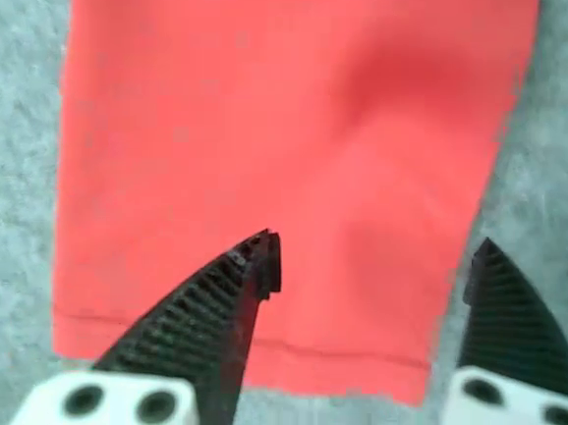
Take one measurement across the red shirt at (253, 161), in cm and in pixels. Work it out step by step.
True span ≈ 17.1 cm
Opposite edges: (62, 143), (485, 184)
Span in the image = √((485 - 62)² + (184 - 143)²) = 425 px
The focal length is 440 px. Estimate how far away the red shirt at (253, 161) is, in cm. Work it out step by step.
Distance = focal length · true span / span in the image = 440 · 17.1 / 425 = 17.7 cm
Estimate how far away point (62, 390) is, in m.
0.07
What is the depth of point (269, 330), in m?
0.21
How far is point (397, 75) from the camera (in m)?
0.16
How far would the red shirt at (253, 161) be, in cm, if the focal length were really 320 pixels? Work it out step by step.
Distance = focal length · true span / span in the image = 320 · 17.1 / 425 = 12.9 cm
